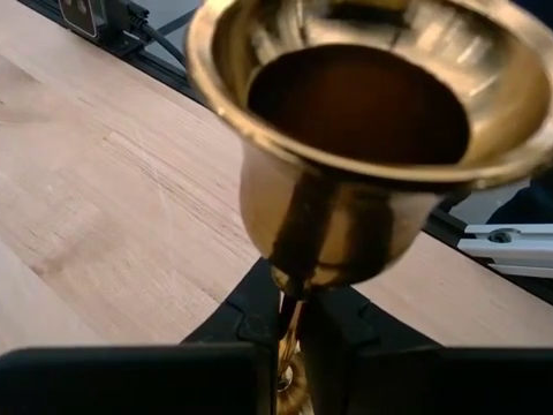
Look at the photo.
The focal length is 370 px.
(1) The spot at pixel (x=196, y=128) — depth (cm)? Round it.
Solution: 26 cm
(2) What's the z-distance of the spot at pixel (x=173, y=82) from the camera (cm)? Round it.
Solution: 28 cm
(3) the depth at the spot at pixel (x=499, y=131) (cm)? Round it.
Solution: 7 cm
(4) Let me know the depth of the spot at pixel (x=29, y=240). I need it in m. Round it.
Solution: 0.19 m
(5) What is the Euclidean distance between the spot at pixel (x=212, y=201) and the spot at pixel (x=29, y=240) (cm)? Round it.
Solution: 10 cm
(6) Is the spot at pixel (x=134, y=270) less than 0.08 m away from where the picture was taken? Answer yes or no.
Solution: No
